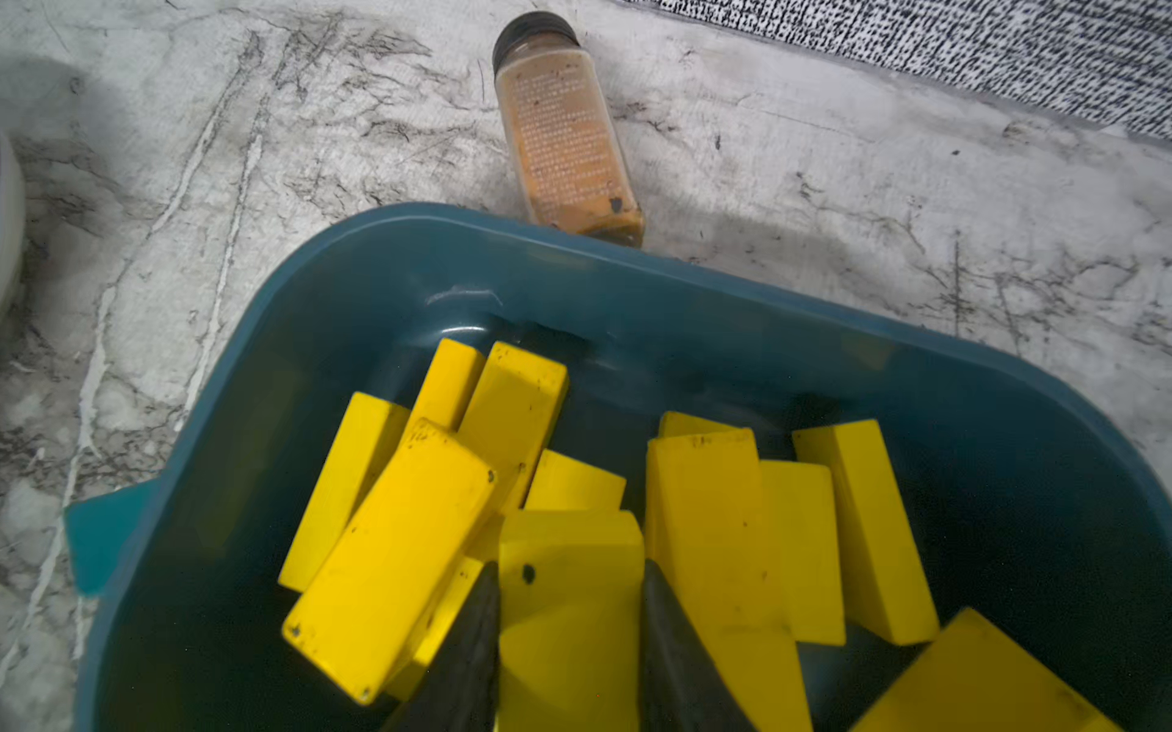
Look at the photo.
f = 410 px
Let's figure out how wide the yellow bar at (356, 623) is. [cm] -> ~3.0 cm
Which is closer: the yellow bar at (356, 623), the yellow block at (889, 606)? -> the yellow bar
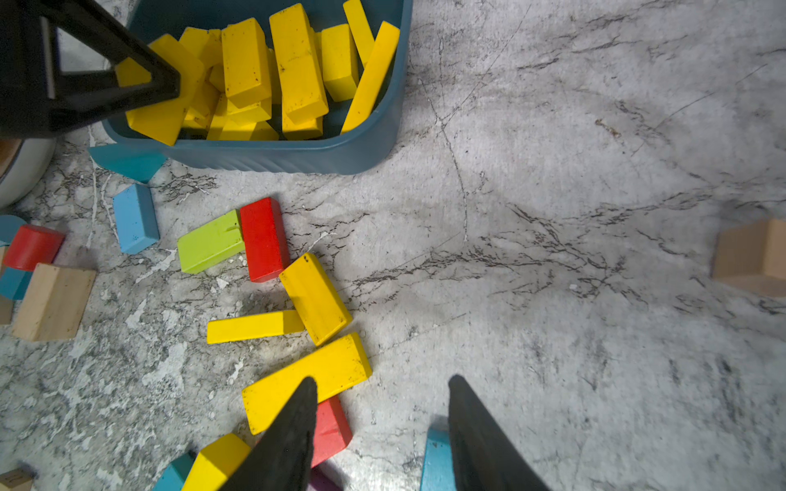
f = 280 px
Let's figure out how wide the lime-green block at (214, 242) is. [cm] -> ~3.3 cm
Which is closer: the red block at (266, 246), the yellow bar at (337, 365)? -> the yellow bar
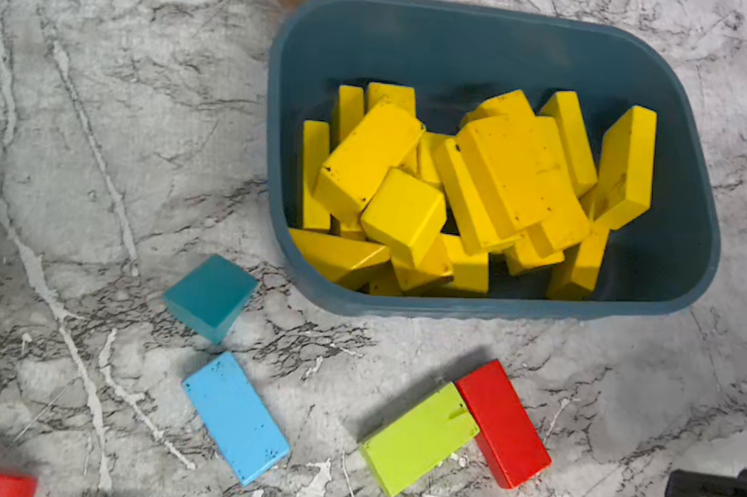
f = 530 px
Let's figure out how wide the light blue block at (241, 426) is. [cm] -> ~2.8 cm
